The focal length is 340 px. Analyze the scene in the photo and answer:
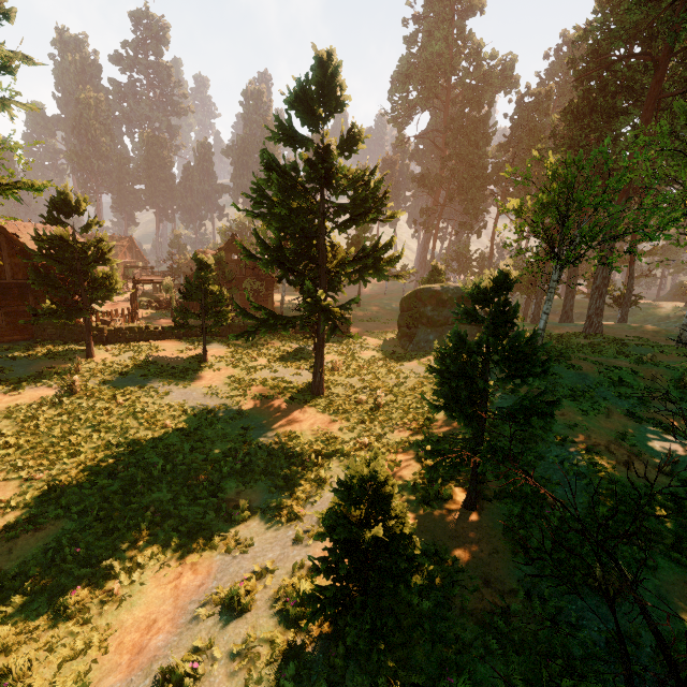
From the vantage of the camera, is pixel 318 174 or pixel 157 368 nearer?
pixel 318 174

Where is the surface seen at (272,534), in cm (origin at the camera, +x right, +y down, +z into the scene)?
(-192, 512, 923)

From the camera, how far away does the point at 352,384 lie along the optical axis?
18.5 metres

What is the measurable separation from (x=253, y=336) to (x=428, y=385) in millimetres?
8904

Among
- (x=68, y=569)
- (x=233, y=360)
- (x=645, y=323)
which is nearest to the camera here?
(x=68, y=569)

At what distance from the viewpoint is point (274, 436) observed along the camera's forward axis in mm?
14070

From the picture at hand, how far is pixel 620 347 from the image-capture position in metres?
23.6

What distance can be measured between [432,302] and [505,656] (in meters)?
20.9

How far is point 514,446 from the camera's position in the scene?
1164cm

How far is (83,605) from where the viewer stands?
7.50 meters

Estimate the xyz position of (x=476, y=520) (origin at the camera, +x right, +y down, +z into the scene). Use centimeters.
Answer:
(332, 442, 860)

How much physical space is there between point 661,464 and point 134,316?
3342 centimetres

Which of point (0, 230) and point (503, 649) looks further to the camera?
point (0, 230)

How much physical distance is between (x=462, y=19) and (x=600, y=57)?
35649 millimetres

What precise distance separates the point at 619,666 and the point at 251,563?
282 inches

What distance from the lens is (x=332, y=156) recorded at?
12.5 metres

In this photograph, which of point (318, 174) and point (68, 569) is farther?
point (318, 174)

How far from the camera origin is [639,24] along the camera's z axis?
27734 millimetres

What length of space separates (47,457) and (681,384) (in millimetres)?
26021

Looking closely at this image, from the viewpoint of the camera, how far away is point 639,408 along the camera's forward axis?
14.7 m

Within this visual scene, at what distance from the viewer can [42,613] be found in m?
7.36

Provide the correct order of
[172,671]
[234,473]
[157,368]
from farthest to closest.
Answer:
[157,368] > [234,473] > [172,671]

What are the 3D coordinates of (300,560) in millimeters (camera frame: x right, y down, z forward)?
(-995, 4974, 7859)
